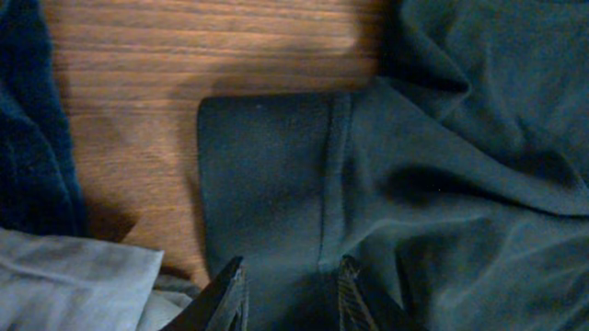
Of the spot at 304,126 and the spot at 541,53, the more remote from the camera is the spot at 541,53.
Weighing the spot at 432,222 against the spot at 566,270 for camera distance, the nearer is the spot at 432,222.
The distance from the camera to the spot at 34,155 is 0.116 metres.
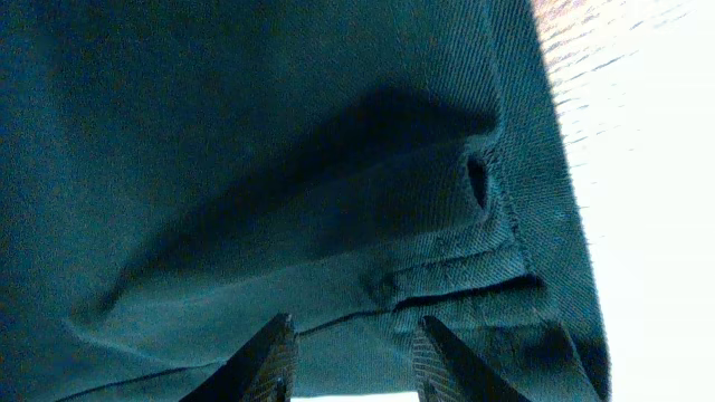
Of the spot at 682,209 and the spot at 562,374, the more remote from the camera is the spot at 562,374.
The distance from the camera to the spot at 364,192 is 0.105 metres.
